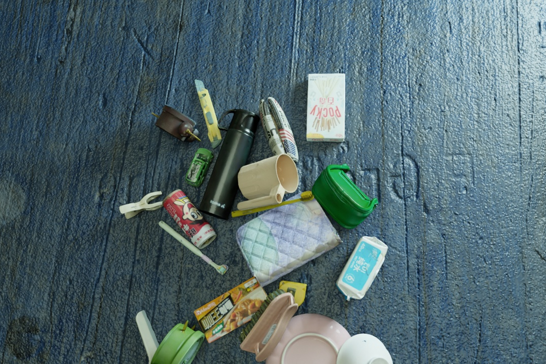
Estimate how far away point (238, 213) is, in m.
0.967
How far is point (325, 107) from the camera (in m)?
1.040
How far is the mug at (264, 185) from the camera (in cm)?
97.4
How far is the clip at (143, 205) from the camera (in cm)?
104.4
